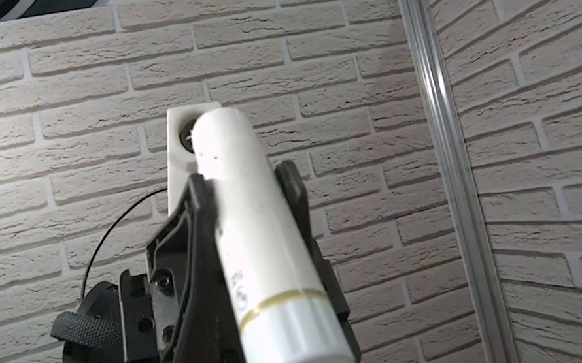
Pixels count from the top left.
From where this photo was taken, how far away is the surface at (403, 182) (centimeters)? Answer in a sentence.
In this image, the depth of the surface at (403, 182) is roughly 84.9cm.
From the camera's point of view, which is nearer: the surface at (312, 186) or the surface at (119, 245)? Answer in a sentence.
Comparing the surface at (312, 186) and the surface at (119, 245), the smaller distance from the camera belongs to the surface at (119, 245).
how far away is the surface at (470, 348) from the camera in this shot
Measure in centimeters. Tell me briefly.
From the lens, the surface at (470, 348) is about 85.4cm away.
